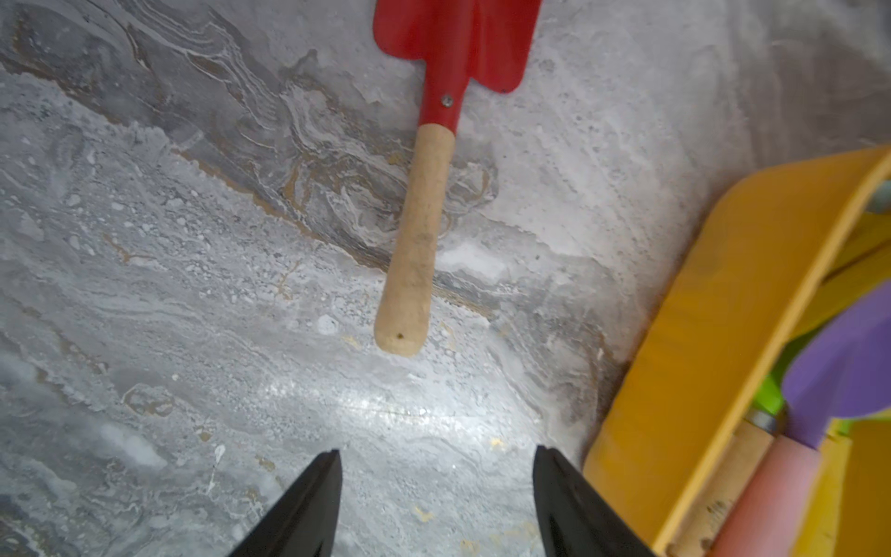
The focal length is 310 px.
> In the camera's view, which way would the shovel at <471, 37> need to slide to line up with the pink handle at <762, 525>: left or right?
Options: right | left
right
> Someone named the side of the shovel that the pink handle at <762, 525> is on and got it right. Which side did they name, left or right?
Options: right | left
right
